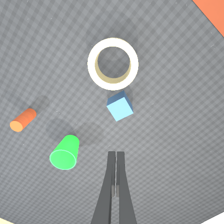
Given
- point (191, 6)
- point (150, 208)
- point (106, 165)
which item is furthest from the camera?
point (150, 208)

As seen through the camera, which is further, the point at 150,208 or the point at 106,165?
the point at 150,208

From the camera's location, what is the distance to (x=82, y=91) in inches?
16.10

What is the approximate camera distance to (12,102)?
1.420 ft

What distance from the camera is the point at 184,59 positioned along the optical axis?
1.192ft

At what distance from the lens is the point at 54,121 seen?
454 millimetres

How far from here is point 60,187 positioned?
579 millimetres

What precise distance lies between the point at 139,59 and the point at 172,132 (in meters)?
0.227

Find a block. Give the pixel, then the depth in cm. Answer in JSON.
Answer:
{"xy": [120, 106], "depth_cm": 37.1}

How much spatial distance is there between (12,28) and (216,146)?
61.3 cm

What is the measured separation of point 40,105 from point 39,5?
0.230 metres

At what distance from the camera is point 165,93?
401 mm

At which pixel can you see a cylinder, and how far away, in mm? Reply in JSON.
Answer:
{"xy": [23, 120], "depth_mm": 389}

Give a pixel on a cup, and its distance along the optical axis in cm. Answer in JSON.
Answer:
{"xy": [64, 157], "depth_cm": 45.7}

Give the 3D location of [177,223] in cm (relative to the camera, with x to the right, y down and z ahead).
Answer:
(26.8, 45.7, 64.5)

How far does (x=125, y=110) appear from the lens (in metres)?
0.376

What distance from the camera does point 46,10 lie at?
0.333 metres

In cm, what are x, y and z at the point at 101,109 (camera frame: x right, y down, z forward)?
(-2.9, -0.7, 43.0)

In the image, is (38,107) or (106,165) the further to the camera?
(106,165)

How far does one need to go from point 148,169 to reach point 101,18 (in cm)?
45.0
